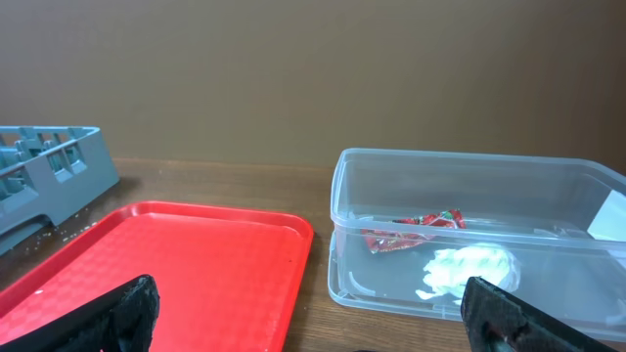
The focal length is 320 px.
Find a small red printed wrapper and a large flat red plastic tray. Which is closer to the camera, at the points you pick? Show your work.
Small red printed wrapper: pixel (411, 232), depth ≈ 27.1 cm
Large flat red plastic tray: pixel (167, 264), depth ≈ 38.1 cm
Comparison: 27.1 < 38.1
Closer: small red printed wrapper
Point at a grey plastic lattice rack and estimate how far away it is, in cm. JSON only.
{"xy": [49, 168], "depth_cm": 45.2}
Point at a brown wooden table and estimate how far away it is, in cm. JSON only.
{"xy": [216, 176], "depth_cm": 60.4}
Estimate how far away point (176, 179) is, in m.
0.594
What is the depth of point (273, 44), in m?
0.547
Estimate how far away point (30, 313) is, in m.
0.319
